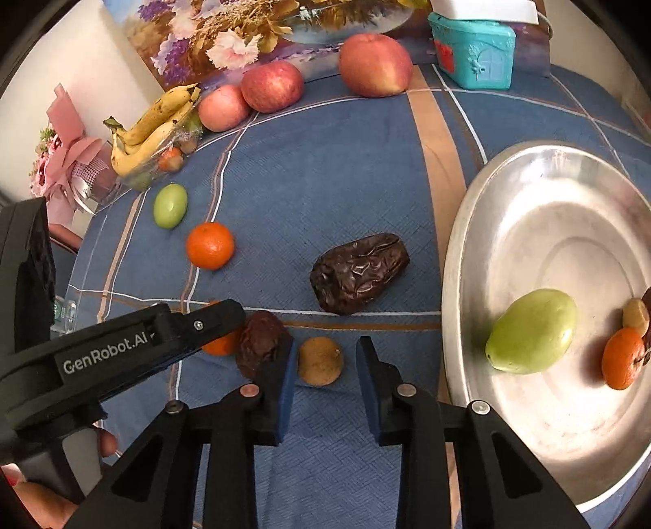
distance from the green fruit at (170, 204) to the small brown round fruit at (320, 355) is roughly 0.221 metres
